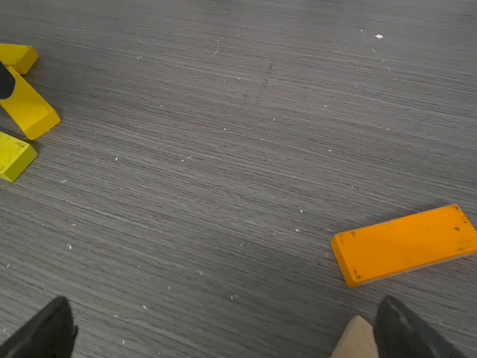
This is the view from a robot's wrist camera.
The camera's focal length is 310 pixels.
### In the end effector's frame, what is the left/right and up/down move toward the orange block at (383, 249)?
91 mm to the right, 57 mm down.

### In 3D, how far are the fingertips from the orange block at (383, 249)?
133 mm.

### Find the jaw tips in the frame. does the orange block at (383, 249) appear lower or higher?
Higher.

